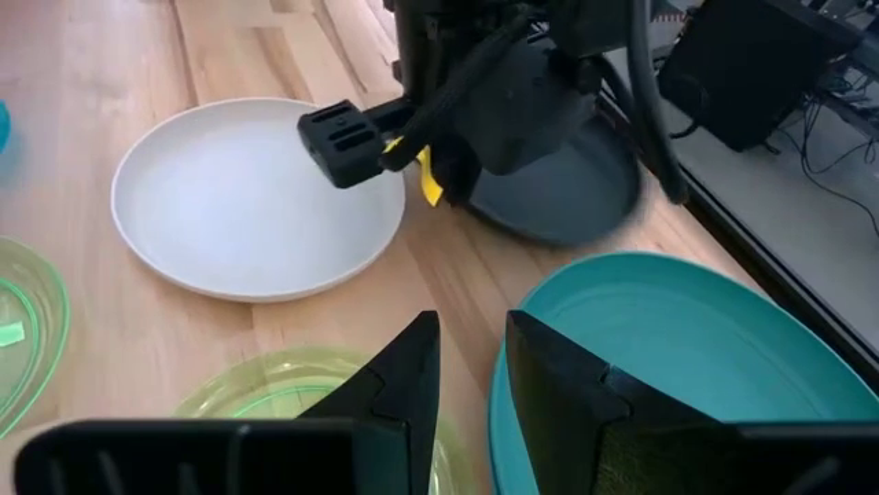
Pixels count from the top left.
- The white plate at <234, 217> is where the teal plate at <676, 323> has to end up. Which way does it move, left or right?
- Left
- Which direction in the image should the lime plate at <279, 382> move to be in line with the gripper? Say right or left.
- Right
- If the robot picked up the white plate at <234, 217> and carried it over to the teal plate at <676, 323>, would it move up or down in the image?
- Down
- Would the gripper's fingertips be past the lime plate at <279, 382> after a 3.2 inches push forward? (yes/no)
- No
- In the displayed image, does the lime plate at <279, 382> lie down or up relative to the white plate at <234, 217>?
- Down
